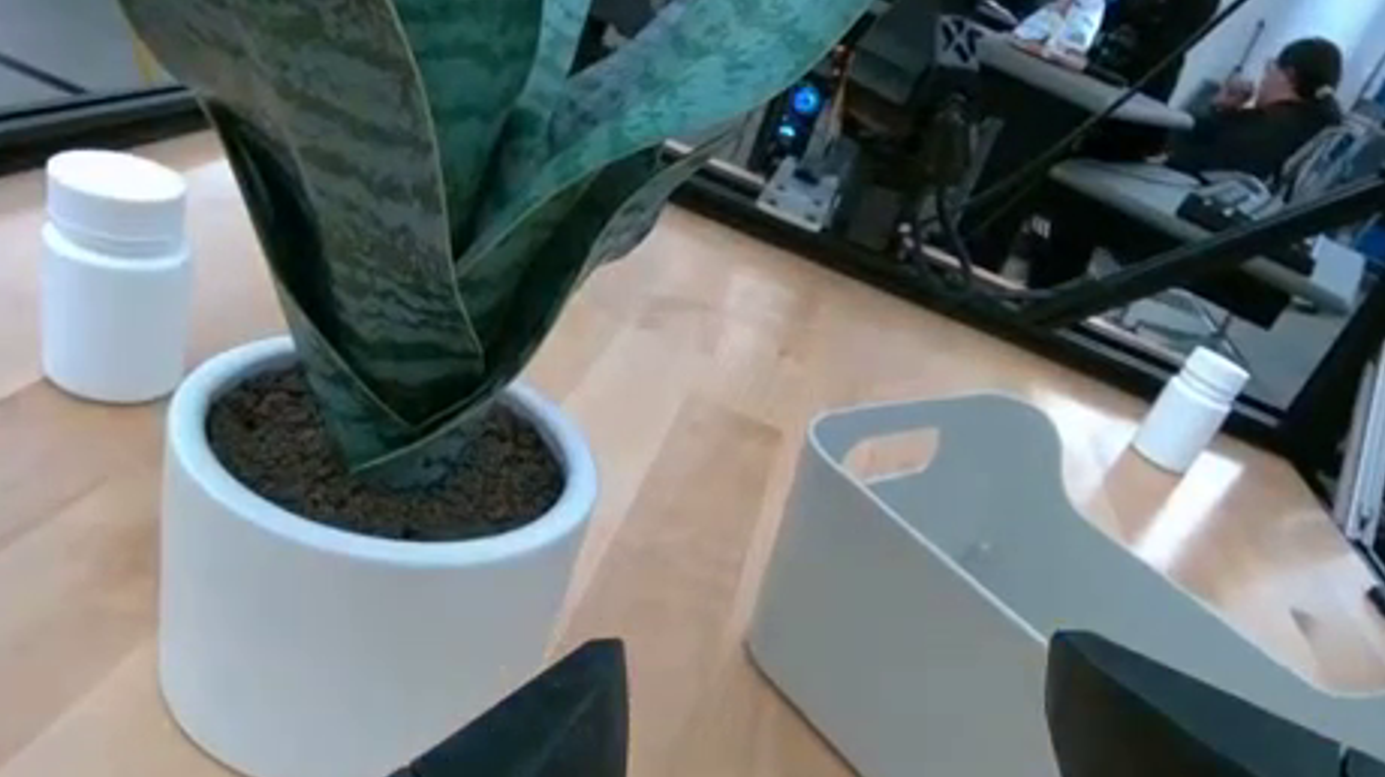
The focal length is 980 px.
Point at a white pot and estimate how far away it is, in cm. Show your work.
Location: (350, 639)
Edge pixels: (162, 539), (556, 615)
Size in pixels = √((556 - 162)² + (615 - 539)²) = 401 px
Actual size ≈ 8.8 cm
Depth = focal length · actual size / size in pixels = 980 · 8.8 / 401 = 21.5 cm
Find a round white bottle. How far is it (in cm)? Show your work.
Location: (115, 272)
Edge pixels: (111, 402), (119, 155)
Size in pixels = √((119 - 111)² + (402 - 155)²) = 247 px
Actual size ≈ 7.8 cm
Depth = focal length · actual size / size in pixels = 980 · 7.8 / 247 = 30.9 cm
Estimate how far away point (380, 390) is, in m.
0.200
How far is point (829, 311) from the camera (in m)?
0.647
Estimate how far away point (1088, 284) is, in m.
0.740
